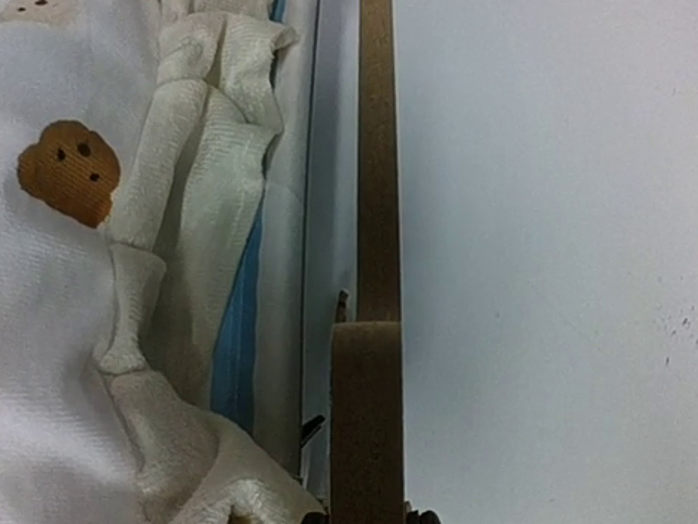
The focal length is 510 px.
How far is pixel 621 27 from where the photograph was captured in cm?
39.4

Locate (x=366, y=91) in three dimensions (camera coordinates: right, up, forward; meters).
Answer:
(0.004, 0.038, 0.110)

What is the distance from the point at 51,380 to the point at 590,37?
46.0cm

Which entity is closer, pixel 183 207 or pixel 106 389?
pixel 106 389

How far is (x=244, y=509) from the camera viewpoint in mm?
117

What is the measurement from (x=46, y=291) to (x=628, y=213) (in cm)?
35.8

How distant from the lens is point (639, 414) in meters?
0.289

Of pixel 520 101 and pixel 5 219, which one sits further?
pixel 520 101

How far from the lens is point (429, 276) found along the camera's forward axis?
12.82 inches

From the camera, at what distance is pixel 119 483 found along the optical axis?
122 millimetres

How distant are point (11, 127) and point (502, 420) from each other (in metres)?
0.293

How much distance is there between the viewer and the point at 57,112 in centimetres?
15.1

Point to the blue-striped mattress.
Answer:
(237,317)

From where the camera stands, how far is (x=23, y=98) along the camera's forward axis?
0.468ft

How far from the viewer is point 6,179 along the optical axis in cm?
13.1

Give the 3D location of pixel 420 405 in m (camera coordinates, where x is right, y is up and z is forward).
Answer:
(0.043, -0.087, 0.300)

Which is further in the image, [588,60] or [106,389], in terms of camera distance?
[588,60]

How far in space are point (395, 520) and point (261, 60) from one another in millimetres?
192
